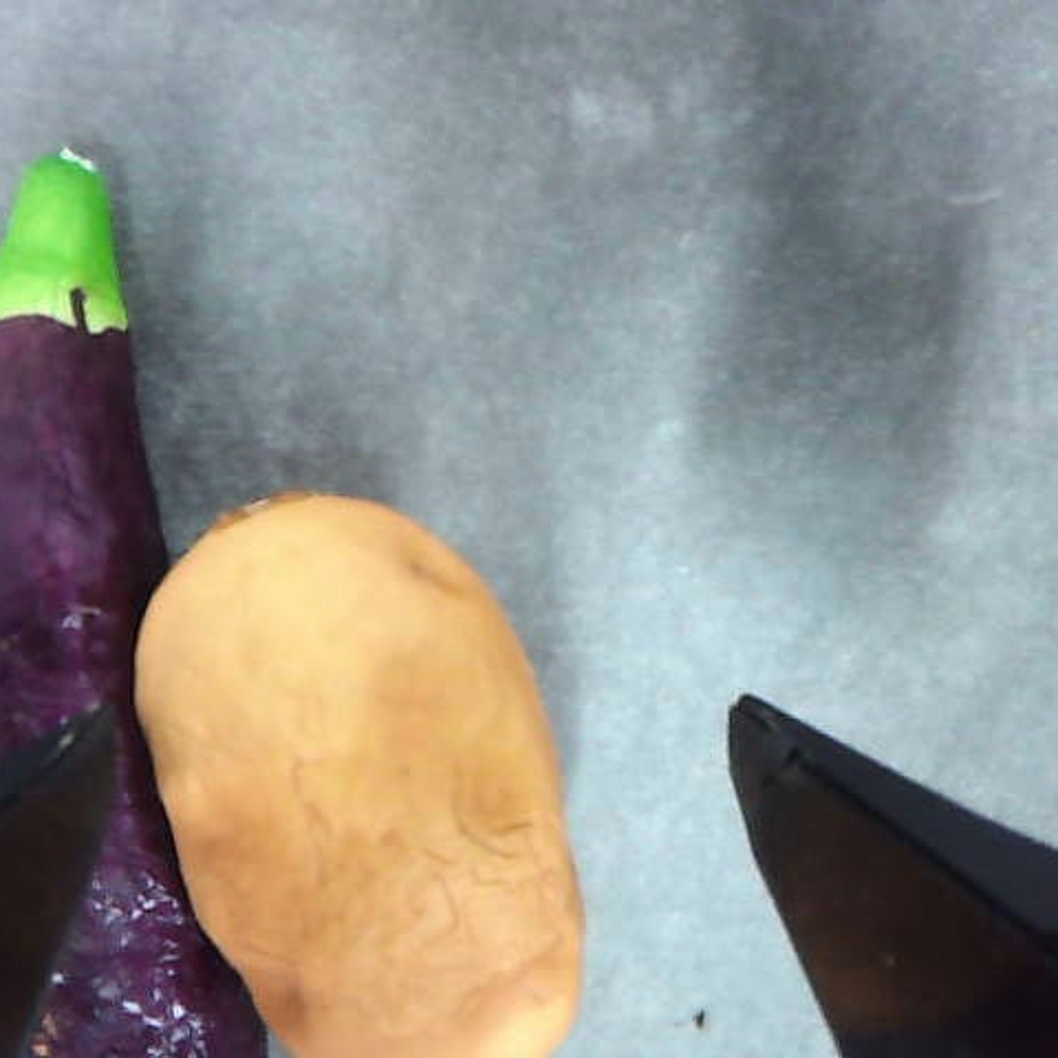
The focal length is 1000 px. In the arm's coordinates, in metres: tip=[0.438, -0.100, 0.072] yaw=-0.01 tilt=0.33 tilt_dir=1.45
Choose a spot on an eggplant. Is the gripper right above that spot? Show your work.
Eggplant: at (69, 552)
Spot straight below the gripper: (425, 726)
Gap right in the picture ≈ -0.054 m
Gap up in the picture ≈ 0.023 m
Picture right, in the arm's axes = (cos(yaw), sin(yaw)) = (cos(-0.01), sin(-0.01)) = (1.000, -0.010)
Picture up, in the arm's axes = (-sin(yaw), cos(yaw)) = (0.010, 1.000)
Move = gap right × picture right + gap up × picture up = -0.054 × (1.000, -0.010) + 0.023 × (0.010, 1.000) = (-0.054, 0.024) m
New position = tip + move = (0.438, -0.100) + (-0.054, 0.024) = (0.384, -0.076) m
Distance to move = √((-0.054)² + 0.024²) = 0.059 m
Lined up (within 0.02 m)? 0.059 ≥ 0.02, so no
